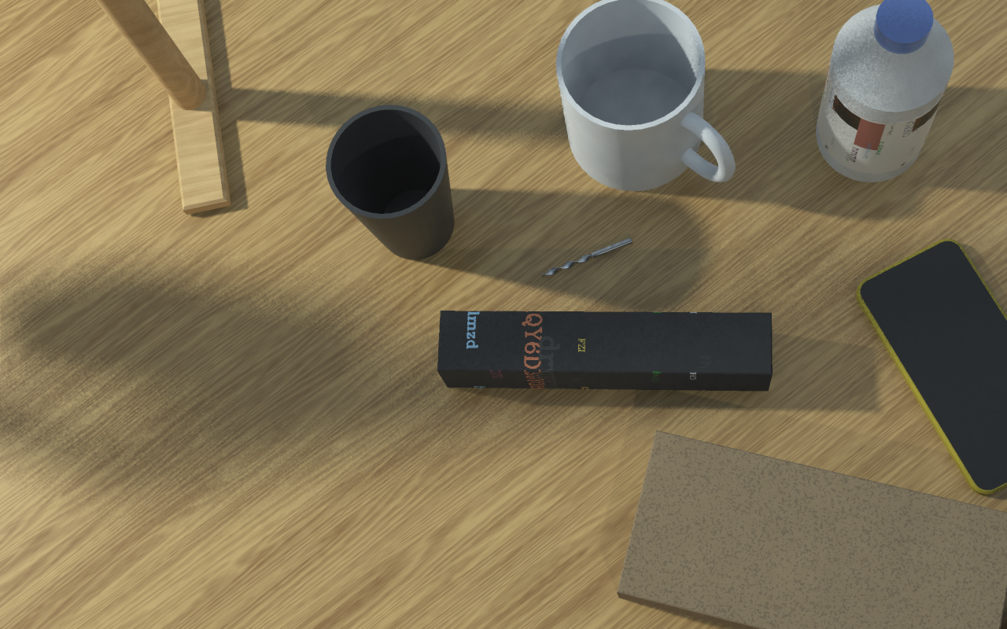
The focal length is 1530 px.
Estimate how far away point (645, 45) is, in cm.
96.0
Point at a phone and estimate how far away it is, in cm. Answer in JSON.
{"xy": [948, 352], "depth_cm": 91.6}
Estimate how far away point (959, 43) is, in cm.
97.9
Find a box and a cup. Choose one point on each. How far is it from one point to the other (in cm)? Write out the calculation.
Box: at (606, 350), depth: about 90.3 cm
Cup: at (394, 178), depth: about 96.9 cm
Offset across the image: about 16.8 cm
Depth offset = 96.9 - 90.3 = 6.6 cm
Total distance = sqrt(offset across the image^2 + depth offset^2) = sqrt(16.8^2 + 6.6^2) = 18.0 cm
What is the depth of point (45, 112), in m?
1.038
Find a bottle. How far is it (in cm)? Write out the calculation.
Position in the image: (883, 90)
Edge pixels: (827, 75), (940, 102)
Size in pixels = sqrt((940 - 827)^2 + (102 - 75)^2) = 116 px
Actual size: about 6.5 cm
Distance = focal length * actual size / size in pixels = 1530 * 6.5 / 116 = 85.7 cm
